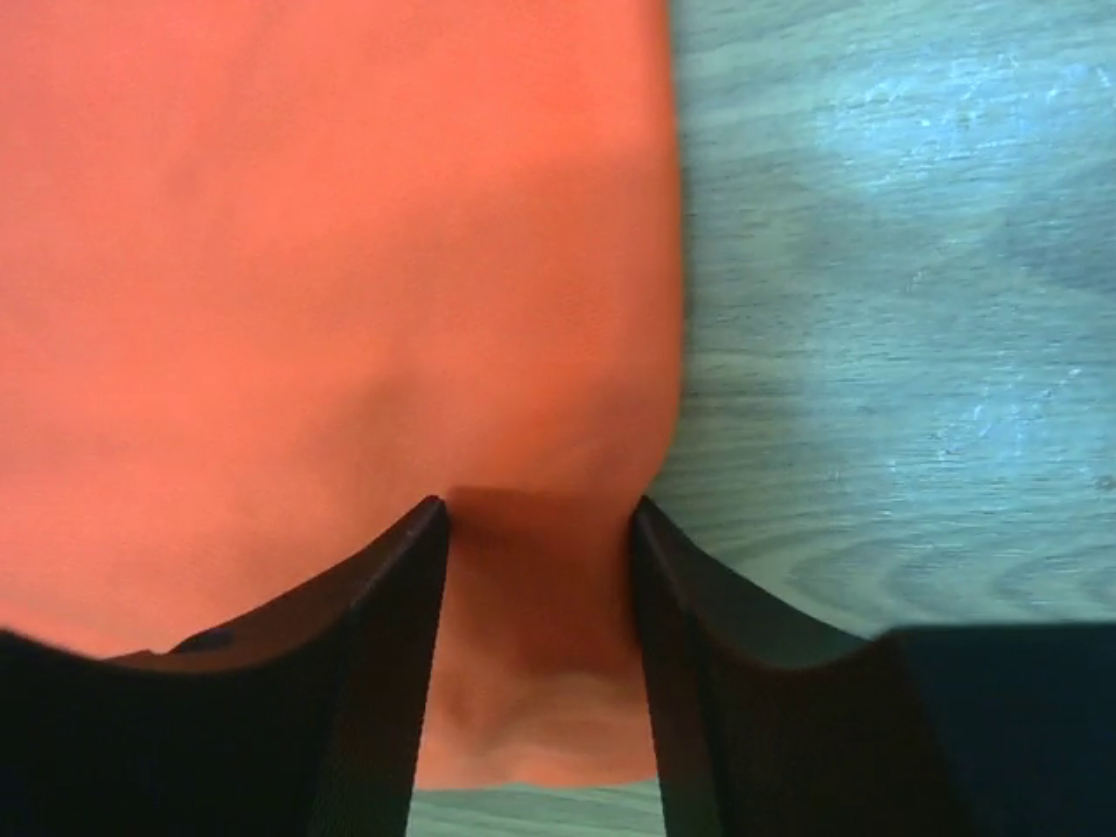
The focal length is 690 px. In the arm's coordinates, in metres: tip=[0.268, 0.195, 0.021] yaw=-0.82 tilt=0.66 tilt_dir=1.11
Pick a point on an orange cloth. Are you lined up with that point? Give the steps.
Orange cloth: pixel (339, 253)
Going straight down, the gripper lands at: (534, 512)
Gap right in the image ≈ -0.042 m
Gap up in the image ≈ 0.055 m
Image right, in the arm's axes = (cos(yaw), sin(yaw)) = (cos(-0.82), sin(-0.82)) = (0.682, -0.731)
Image up, in the arm's axes = (-sin(yaw), cos(yaw)) = (0.731, 0.682)
Move = gap right · image right + gap up · image up = -0.042 · (0.682, -0.731) + 0.055 · (0.731, 0.682) = (0.012, 0.068) m
New position = tip + move = (0.268, 0.195) + (0.012, 0.068) = (0.280, 0.263) m
Distance to move = √(0.012² + 0.068²) = 0.069 m
Lined up (within 0.02 m)? 0.069 ≥ 0.02, so no
